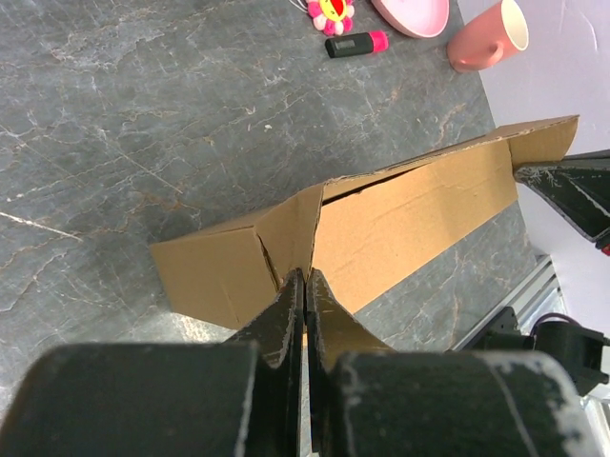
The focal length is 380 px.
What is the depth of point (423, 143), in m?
0.558
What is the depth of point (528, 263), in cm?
70.0
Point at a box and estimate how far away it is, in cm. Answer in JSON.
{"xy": [367, 228], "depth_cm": 20.1}
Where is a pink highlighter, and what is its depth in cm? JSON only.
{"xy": [372, 42], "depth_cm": 49.6}
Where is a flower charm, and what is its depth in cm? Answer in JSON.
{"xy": [331, 14], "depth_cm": 45.8}
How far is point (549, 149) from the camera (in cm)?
29.8
